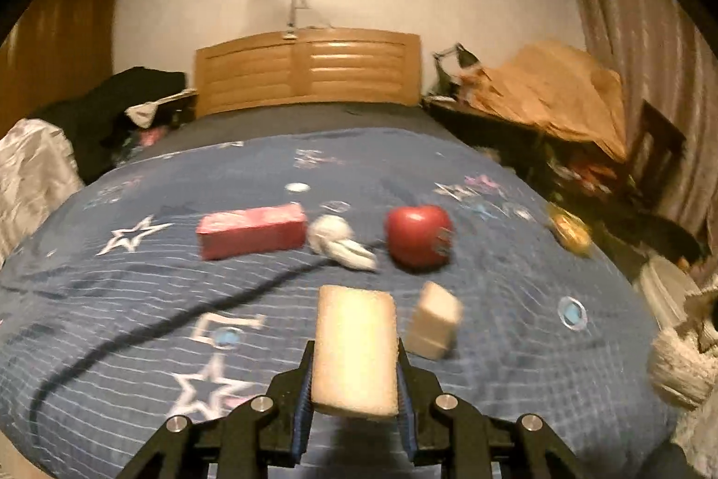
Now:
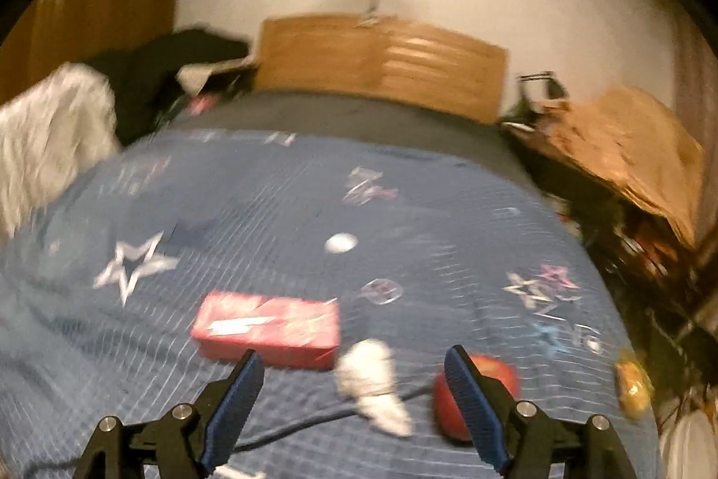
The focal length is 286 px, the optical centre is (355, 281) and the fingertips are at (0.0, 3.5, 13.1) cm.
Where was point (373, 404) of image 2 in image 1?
[341, 246]
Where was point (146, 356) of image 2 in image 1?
[160, 270]
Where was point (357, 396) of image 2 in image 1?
[327, 244]
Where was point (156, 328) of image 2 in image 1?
[166, 251]
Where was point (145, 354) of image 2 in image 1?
[161, 268]
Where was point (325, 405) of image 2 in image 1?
[304, 260]
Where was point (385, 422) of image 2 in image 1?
[354, 258]
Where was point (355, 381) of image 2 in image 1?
[323, 235]
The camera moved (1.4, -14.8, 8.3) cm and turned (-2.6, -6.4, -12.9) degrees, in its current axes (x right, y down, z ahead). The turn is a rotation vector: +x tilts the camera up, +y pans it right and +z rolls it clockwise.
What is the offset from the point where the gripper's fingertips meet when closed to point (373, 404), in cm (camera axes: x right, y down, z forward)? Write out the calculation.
Same point in image 1: (341, 246)
Lens distortion: small
With the camera's turn undone = (341, 246) rotated by (2.6, 6.4, 12.9) degrees = (382, 234)
Shift in y = 234 - 404 = -170 px
Pixels from centre = 234 - 281 = -47 px
Depth = (focal length * move down - pixels from centre * move ahead) / shift = (286 * (-14.8) - (-47) * 8.3) / (-170) = (-4232.8 - (-390.1)) / (-170) = -3842.7 / (-170) = 22.6 cm
Right of the camera ~ 1.5 cm
Down from the camera ~ 10.4 cm
From the fingertips = (right, down, depth) - fingertips = (1.5, 10.4, 22.6) - (0.0, 3.5, 13.1) = (1.5, 6.9, 9.5) cm
Would the fingertips close on that exact spot? no
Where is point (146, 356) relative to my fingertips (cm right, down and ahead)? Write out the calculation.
Same point in image 1: (160, 270)
Lens distortion: too large to triangulate
Estimated depth ~ 22.6 cm
Right of the camera ~ -21.2 cm
Down from the camera ~ 7.7 cm
From the fingertips = (right, down, depth) - fingertips = (-21.2, 7.7, 22.6) - (0.0, 3.5, 13.1) = (-21.2, 4.2, 9.5) cm
Would the fingertips close on that exact spot? no
